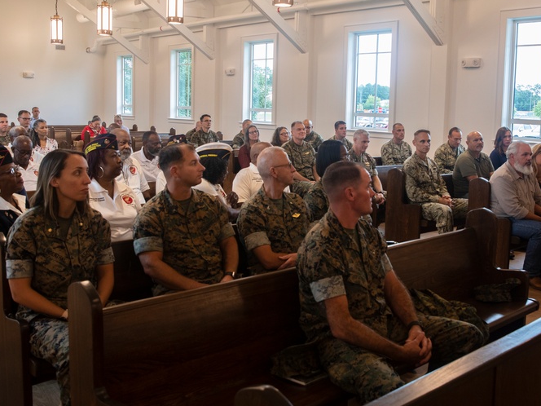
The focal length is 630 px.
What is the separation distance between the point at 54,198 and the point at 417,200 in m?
3.89

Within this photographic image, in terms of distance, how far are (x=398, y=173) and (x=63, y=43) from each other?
13.6m

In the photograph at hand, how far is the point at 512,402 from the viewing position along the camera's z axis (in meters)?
1.82

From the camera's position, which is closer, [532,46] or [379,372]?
[379,372]

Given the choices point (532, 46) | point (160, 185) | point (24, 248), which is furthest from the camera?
point (532, 46)

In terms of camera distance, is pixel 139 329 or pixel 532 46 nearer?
pixel 139 329

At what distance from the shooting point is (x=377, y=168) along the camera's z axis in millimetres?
7115

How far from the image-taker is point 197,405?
2017 mm

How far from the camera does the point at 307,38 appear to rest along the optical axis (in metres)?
11.0

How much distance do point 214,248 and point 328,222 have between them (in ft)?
2.59

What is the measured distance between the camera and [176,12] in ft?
28.6

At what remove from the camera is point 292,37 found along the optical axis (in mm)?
10759

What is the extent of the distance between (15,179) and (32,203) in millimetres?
681

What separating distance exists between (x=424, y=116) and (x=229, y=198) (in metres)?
5.38

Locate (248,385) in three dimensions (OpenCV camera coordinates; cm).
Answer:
(-7, 63, 219)

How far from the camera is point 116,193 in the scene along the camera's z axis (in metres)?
3.55

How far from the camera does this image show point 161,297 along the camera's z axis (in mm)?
2024

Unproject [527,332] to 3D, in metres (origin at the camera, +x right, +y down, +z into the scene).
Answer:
(0.77, 0.39, 1.88)

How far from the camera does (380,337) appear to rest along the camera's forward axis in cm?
212

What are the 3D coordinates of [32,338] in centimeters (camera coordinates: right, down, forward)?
(-91, 52, 243)

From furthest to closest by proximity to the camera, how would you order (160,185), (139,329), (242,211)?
(160,185), (242,211), (139,329)

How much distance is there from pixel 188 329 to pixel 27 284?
2.50 feet

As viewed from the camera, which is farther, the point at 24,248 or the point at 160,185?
the point at 160,185
